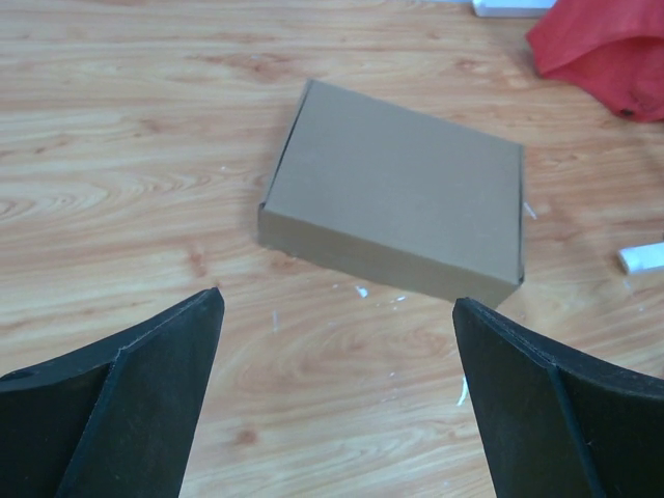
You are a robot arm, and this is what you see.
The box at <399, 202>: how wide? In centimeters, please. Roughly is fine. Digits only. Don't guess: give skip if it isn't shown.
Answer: 26
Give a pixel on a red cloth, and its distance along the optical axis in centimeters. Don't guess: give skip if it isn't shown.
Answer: <607, 46>, 56 cm
